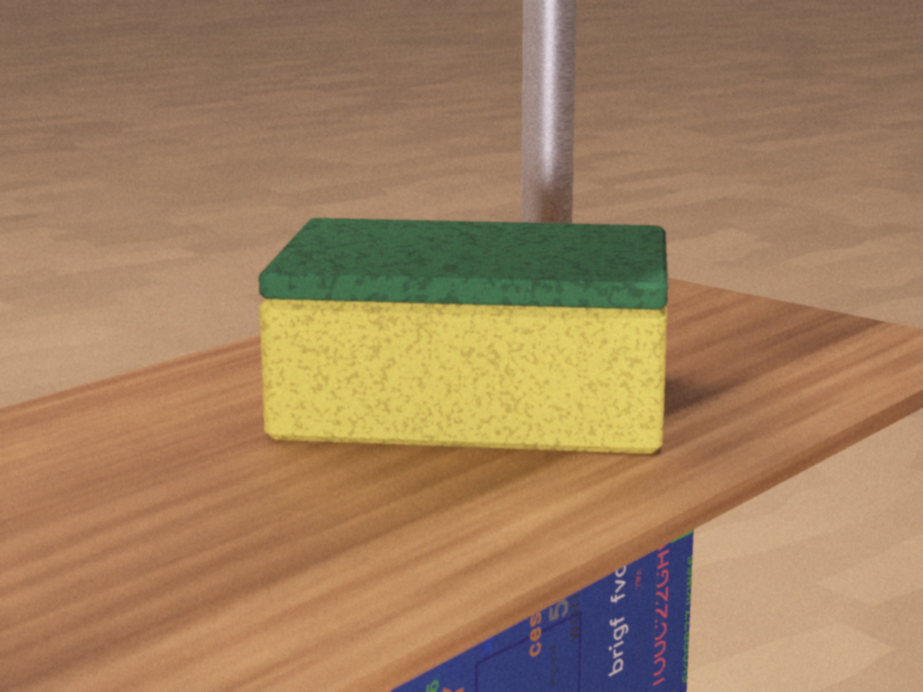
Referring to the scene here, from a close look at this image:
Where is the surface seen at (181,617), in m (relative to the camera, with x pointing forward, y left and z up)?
(0.284, 0.049, -0.047)

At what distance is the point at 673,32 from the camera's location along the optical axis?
11.286 feet

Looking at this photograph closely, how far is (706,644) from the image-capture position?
31.55 inches

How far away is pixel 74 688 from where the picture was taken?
0.26m

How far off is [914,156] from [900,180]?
0.17 metres

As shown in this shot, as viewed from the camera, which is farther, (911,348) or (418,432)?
(911,348)

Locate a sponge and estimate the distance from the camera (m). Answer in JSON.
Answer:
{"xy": [467, 334], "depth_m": 0.355}

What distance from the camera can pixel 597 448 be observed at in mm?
360

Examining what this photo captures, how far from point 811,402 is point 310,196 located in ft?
4.83

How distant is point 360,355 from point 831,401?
4.63 inches

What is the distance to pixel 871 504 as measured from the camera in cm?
97.3

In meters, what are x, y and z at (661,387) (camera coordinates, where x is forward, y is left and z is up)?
(0.354, -0.043, -0.009)

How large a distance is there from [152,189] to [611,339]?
1.58 metres

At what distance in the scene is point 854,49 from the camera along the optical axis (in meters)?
3.16

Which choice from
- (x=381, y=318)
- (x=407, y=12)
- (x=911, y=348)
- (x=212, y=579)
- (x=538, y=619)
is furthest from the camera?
(x=407, y=12)

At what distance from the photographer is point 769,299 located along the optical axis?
0.48 m

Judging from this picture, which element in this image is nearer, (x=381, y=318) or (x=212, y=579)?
(x=212, y=579)

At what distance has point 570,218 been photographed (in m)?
0.53
